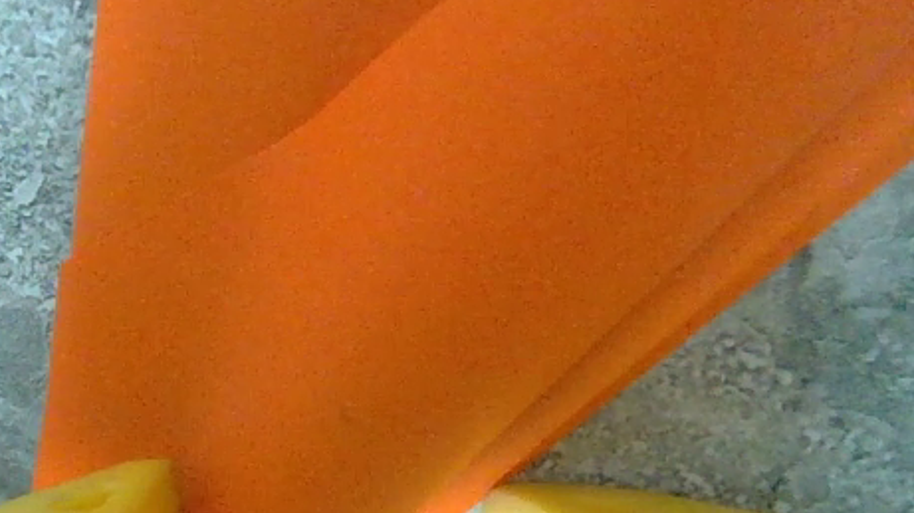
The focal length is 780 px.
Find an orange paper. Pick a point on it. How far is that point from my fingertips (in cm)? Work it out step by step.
Where the fingertips would meet: pixel (362, 493), depth ≈ 9.3 cm
Orange paper: pixel (480, 82), depth ≈ 7.0 cm
Forward = object depth − fingertip depth = 7.0 − 9.3 = -2.3 cm
Right of the fingertips ≈ 1.0 cm
Down from the fingertips ≈ -4.6 cm
Straight-line distance = √(forward² + right² + down²) = √((-2.3)² + 1.0² + (-4.6)²) = 5.2 cm
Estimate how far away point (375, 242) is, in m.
0.078
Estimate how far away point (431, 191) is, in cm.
7.5
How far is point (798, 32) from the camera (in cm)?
6.2
